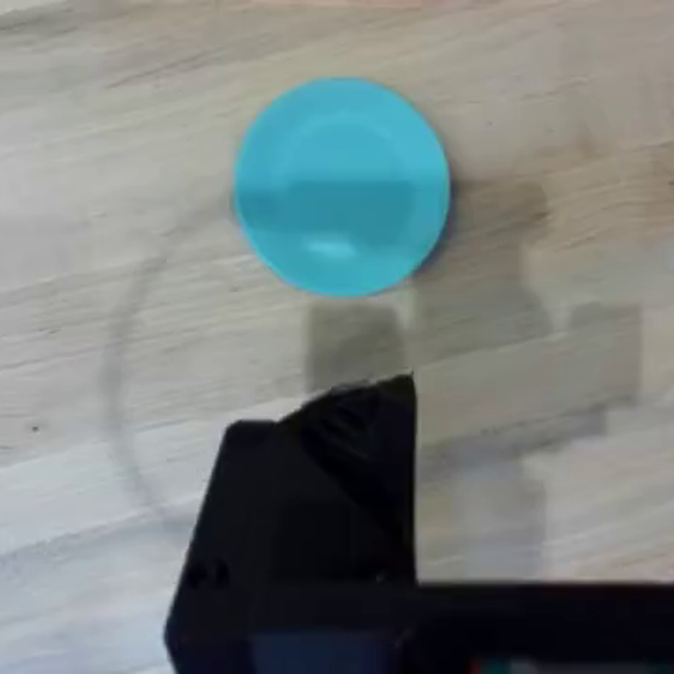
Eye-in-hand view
Prompt: How wide does the hand have to open to take the teal plate?
(A) 0.117 metres (B) 0.063 metres (C) 0.018 metres (D) 0.034 metres
Response: A

